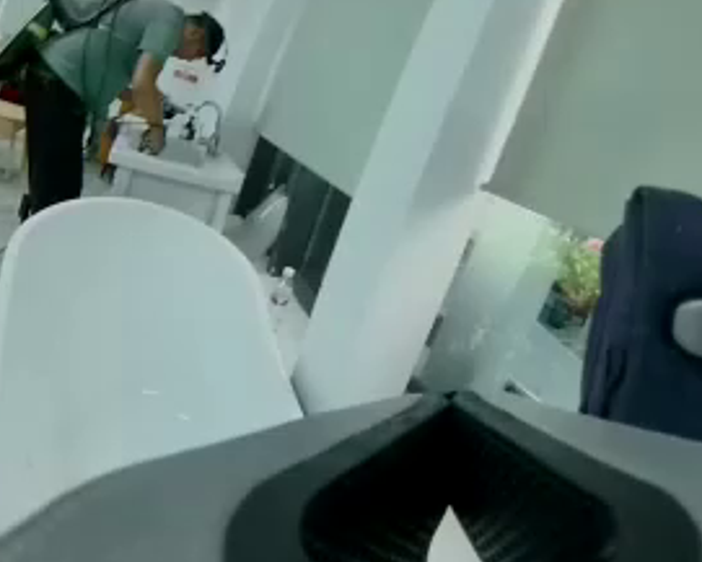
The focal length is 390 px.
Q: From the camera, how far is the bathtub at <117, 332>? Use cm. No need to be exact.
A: 129 centimeters
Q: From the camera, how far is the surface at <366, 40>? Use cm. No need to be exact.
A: 134 centimeters
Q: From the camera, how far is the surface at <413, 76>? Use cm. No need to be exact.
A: 79 centimeters
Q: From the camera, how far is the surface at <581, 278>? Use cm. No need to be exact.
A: 86 centimeters
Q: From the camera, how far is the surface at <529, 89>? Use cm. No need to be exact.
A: 72 centimeters
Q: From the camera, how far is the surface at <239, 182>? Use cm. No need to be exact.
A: 166 centimeters
